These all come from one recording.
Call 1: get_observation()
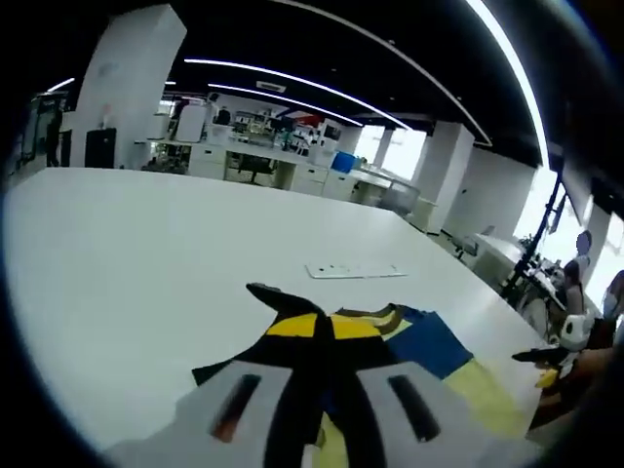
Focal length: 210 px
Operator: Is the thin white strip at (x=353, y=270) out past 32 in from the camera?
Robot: No
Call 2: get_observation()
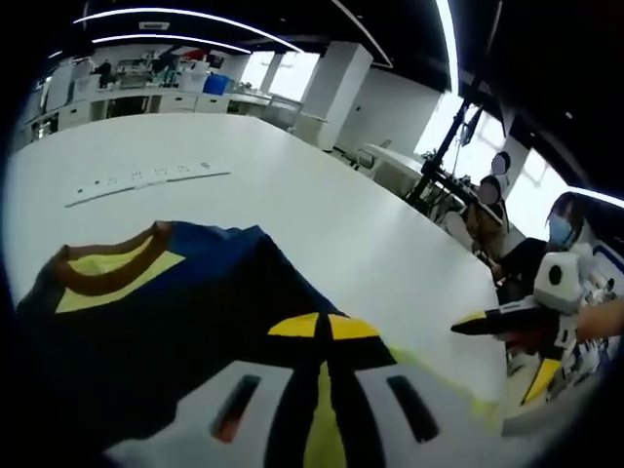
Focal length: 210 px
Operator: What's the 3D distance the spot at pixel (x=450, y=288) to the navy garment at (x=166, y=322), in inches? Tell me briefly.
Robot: Straight line: 15.2 in.
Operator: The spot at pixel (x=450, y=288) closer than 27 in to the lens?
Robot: Yes
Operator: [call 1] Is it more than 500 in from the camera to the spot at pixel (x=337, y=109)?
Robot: No
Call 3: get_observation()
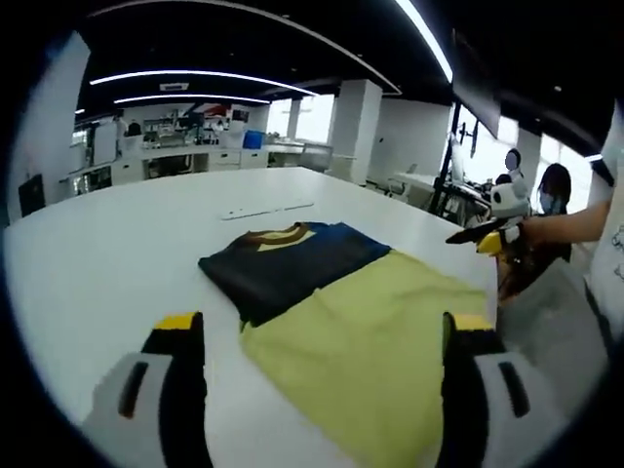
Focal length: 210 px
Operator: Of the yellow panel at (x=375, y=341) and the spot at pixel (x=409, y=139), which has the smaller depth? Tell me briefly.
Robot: The yellow panel at (x=375, y=341) is the nearer one.
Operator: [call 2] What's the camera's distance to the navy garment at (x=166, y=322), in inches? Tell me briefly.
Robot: 4.0 in, roughly.
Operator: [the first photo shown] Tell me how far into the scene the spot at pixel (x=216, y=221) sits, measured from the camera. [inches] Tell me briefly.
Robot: It's about 19.4 in away.
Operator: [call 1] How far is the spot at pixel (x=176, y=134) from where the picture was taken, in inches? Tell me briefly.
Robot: Maybe 61.8 in.
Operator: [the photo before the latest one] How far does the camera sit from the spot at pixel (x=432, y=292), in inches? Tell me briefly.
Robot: Depth: 10.4 in.
